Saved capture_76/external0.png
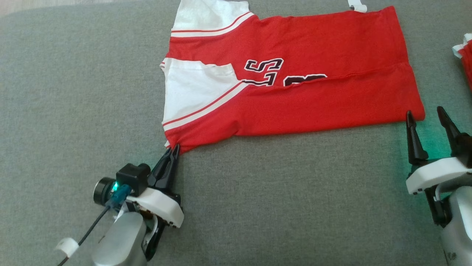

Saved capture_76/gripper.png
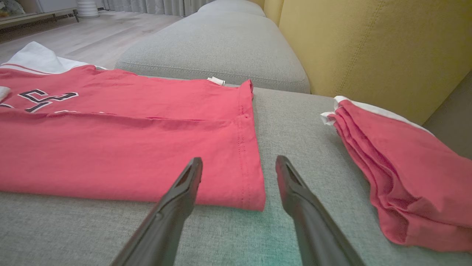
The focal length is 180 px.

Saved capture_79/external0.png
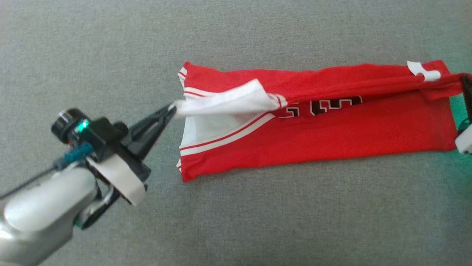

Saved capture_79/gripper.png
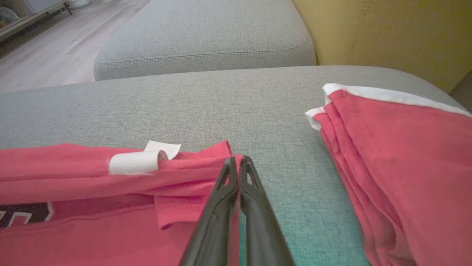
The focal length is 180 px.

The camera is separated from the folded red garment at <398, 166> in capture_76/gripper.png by 5.5 inches.
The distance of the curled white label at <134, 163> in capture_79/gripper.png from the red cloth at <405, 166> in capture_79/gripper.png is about 6.2 inches.
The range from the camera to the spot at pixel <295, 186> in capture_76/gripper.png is 3.3 inches.
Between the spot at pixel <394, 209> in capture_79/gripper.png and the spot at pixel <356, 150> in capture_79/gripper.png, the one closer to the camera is the spot at pixel <394, 209> in capture_79/gripper.png.
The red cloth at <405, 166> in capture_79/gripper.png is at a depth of 4.0 inches.
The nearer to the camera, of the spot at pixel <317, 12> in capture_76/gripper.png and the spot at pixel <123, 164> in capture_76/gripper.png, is the spot at pixel <123, 164> in capture_76/gripper.png.
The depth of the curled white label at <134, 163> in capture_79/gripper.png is 4.1 inches.
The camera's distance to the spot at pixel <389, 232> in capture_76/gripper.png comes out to 5.3 inches.
